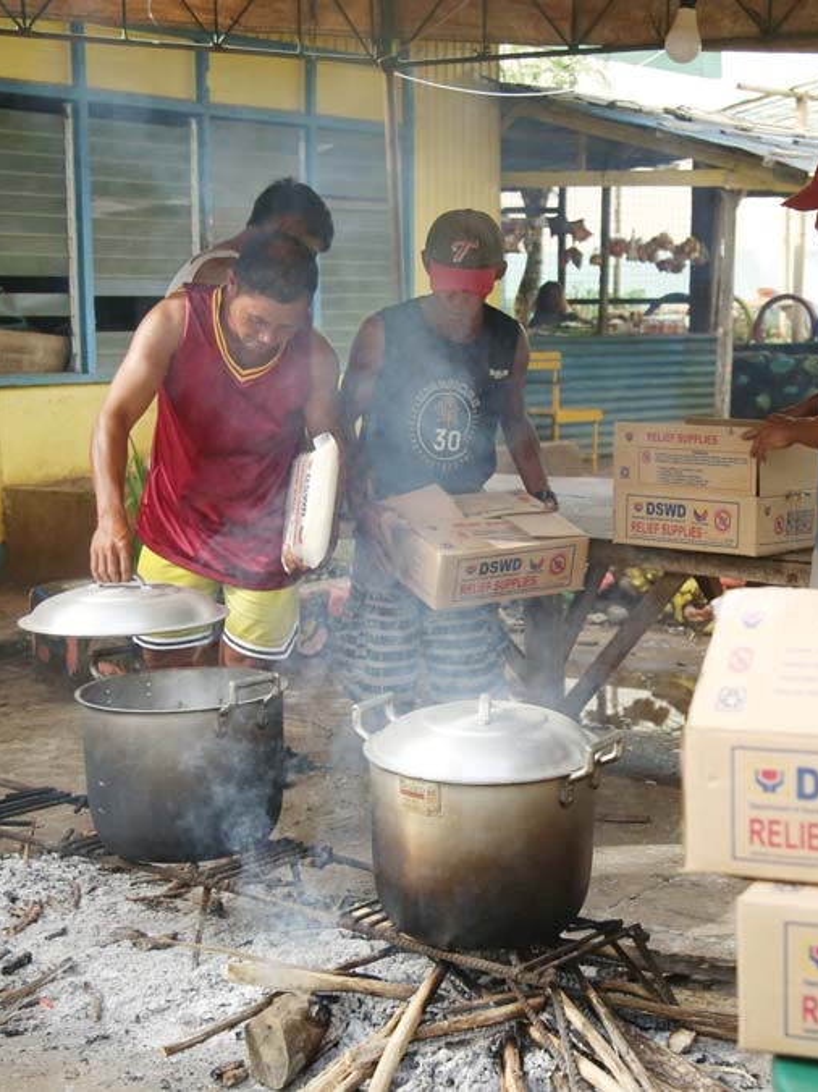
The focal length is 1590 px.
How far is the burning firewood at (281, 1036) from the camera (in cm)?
344.1
